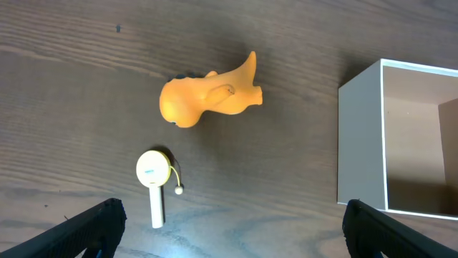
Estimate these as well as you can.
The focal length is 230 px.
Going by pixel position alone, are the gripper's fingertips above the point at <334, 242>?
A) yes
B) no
A

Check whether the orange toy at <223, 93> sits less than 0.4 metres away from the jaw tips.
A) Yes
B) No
A

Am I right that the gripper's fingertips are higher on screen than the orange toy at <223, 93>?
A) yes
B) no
B

